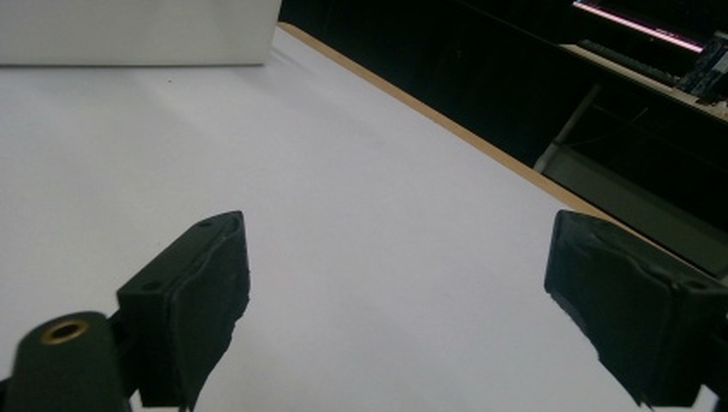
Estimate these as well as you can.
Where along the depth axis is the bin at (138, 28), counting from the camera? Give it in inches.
Somewhere near 12.6 in.
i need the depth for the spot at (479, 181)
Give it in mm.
389 mm or so.
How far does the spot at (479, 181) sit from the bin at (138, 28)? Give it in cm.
I get 34.8 cm.
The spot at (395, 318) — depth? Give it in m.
Around 0.216 m.
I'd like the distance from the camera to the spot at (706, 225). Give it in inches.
I'd say 54.1 in.
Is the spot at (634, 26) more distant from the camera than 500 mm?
Yes
